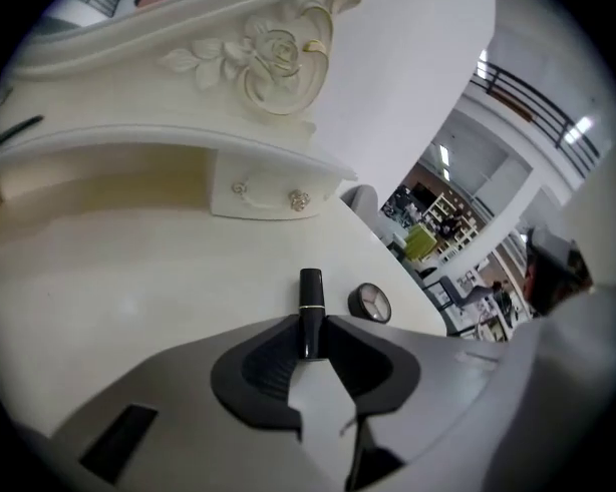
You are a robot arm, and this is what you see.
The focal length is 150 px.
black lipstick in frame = Y
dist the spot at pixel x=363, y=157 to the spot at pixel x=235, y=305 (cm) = 48.4
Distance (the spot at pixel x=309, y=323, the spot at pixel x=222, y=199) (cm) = 13.6
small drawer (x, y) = x=271, y=194
